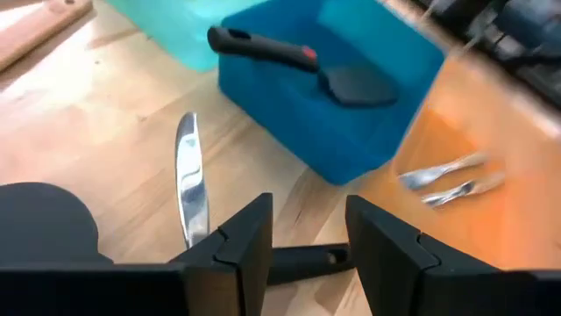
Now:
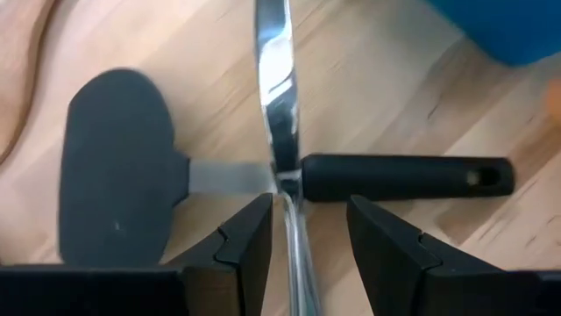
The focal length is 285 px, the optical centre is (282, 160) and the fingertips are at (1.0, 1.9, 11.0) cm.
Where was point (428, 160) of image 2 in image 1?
[303, 248]
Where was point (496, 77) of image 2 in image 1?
[331, 192]
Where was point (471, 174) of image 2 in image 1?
[330, 254]
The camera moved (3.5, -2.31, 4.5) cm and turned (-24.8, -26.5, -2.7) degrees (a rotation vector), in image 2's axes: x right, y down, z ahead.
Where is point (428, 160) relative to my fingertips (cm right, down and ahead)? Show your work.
In image 1: (303, 248)
Lens distortion: small
Corrected for the turn = (303, 248) rotated by (24.8, 26.5, 2.7) degrees = (447, 128)
Parallax in y = 128 - 160 = -32 px
Pixels from centre = 128 - 160 = -32 px
Depth = (focal length × move down - pixels from centre × move ahead) / parallax = (285 × (-2.31) - (-32) × 4.5) / (-32) = (-658.35 - (-144)) / (-32) = -514.35 / (-32) = 16.1 cm
Right of the camera = (x - centre x) × depth / focal length = (428 - 282) × 16.1 / 285 = 8.2 cm
Down from the camera = (y - centre y) × depth / focal length = (160 - 160) × 16.1 / 285 = 0.0 cm
From the fingertips = (right, down, depth) - fingertips = (8.2, 0.0, 16.1) - (1.0, 1.9, 11.0) = (7.2, -1.9, 5.1) cm
Between the fingers? no
